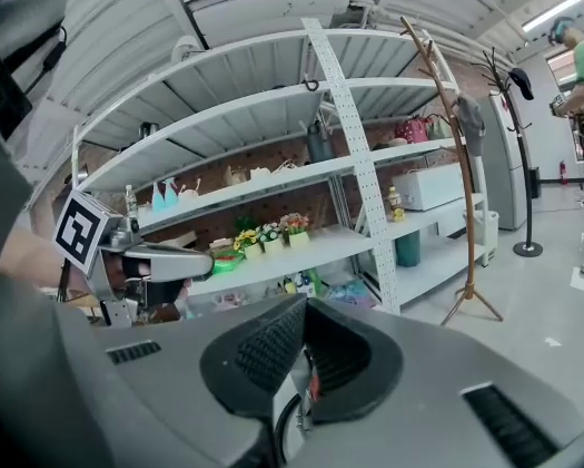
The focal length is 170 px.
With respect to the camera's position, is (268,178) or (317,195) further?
(317,195)

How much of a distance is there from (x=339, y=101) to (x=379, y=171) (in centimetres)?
88.6

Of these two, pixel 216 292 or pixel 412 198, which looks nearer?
pixel 412 198

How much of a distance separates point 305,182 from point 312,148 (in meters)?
0.53

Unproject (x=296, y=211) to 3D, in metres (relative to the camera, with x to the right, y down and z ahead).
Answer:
(0.036, -0.194, 1.427)

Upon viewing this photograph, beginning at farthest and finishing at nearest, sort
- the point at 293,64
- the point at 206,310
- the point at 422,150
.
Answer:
the point at 206,310
the point at 293,64
the point at 422,150

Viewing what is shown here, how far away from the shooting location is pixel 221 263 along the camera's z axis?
3.081ft

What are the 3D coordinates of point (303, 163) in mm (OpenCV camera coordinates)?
(87, -598, 1344)

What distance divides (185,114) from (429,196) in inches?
77.85

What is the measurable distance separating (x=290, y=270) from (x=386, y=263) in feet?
1.67

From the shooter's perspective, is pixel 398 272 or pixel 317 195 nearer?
pixel 398 272

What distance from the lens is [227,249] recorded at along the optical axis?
1201 mm

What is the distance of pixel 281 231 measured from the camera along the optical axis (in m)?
1.18

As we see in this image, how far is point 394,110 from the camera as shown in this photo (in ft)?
3.48

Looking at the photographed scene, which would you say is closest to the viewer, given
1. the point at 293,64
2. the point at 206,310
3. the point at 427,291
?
the point at 293,64

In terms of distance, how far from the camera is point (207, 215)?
143.4 centimetres

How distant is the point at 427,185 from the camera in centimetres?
81.3

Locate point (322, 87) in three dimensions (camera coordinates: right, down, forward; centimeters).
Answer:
(13.3, -72.2, 64.6)

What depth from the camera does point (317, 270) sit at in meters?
1.47

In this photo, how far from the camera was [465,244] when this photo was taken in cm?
100.9

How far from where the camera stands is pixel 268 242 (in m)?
1.05

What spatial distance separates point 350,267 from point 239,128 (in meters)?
1.41

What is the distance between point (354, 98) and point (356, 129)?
40.1 centimetres
